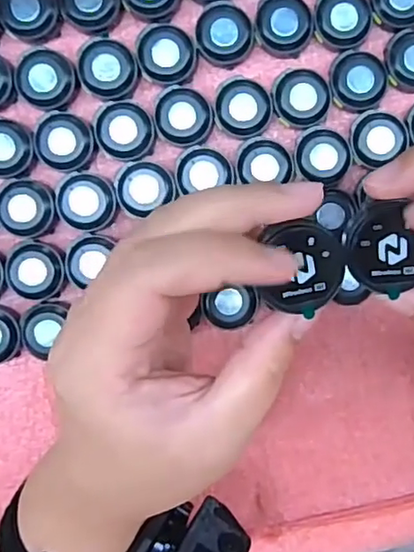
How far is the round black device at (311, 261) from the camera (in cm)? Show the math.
Edges: (308, 218), (307, 319)
Actual size ≈ 3.2 cm
Size in the image = sqrt((308 - 307)^2 + (319 - 218)^2) = 101 px
Focal length ≈ 580 px
Depth = focal length * actual size / size in the image = 580 * 3.2 / 101 = 18.4 cm
